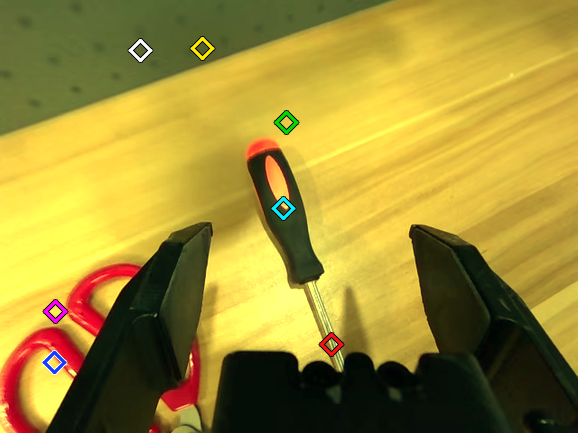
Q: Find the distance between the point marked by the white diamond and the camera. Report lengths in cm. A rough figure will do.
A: 21 cm
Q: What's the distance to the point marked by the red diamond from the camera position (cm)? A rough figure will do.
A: 19 cm
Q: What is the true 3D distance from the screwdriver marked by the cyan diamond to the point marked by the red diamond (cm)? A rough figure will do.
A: 8 cm
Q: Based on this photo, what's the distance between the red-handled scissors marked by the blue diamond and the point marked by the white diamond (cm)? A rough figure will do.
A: 18 cm
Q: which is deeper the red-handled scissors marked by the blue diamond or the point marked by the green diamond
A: the point marked by the green diamond
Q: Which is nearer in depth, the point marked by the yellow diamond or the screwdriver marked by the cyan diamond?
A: the screwdriver marked by the cyan diamond
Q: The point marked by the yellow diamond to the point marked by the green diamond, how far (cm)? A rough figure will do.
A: 7 cm
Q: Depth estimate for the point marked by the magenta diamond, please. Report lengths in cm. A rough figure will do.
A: 19 cm
